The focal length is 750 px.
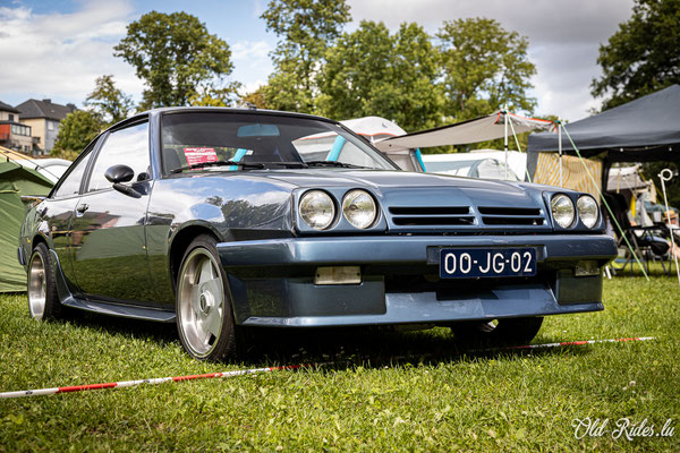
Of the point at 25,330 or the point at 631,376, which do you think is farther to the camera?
the point at 25,330

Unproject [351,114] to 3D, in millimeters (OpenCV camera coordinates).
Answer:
(573, -5373, 36281)

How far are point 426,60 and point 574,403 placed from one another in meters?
34.8

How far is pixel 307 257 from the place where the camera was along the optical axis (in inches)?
128

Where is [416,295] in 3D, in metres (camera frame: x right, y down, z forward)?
(0.36, 0.33, 3.58)

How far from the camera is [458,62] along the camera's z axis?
41781mm

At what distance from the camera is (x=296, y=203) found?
132 inches

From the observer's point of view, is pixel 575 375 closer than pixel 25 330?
Yes

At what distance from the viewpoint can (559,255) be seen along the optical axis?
12.7 feet

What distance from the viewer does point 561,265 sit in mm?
3971

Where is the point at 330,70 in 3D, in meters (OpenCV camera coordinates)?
(-0.46, -7.47, 36.12)

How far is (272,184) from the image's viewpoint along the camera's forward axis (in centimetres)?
354

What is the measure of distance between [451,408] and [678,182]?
110 feet

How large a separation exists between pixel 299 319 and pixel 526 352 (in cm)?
163

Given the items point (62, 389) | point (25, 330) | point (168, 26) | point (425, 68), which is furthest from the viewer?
point (168, 26)

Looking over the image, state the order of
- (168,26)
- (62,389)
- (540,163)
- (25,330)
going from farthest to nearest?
(168,26) > (540,163) > (25,330) > (62,389)

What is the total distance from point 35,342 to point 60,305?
1.23 meters

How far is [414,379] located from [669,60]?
1382 inches

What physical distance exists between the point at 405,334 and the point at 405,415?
92.5 inches

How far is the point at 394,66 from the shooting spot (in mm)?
35188

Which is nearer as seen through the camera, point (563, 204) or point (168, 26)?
point (563, 204)

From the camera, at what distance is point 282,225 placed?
3.36 m

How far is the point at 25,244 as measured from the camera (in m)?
6.54
